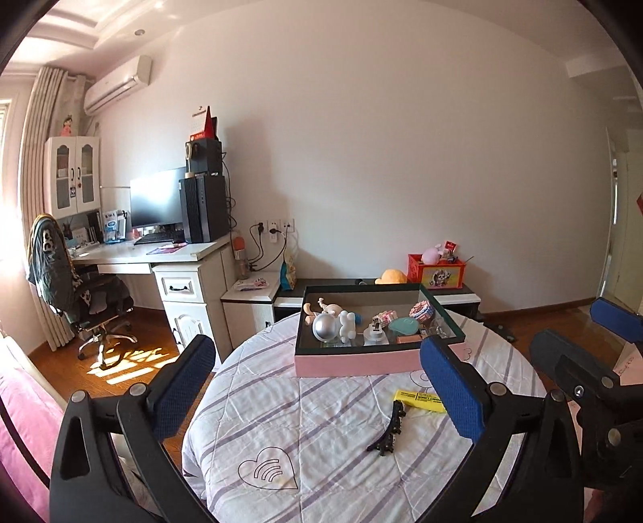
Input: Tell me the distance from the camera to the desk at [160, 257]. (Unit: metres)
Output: 1.08 m
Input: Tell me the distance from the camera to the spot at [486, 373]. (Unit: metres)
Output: 0.31 m
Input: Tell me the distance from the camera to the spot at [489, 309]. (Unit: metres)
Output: 1.60 m
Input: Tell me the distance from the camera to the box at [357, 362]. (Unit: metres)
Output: 0.35 m
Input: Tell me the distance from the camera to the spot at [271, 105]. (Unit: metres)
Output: 1.33 m
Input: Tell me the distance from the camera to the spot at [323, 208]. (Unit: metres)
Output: 1.49 m
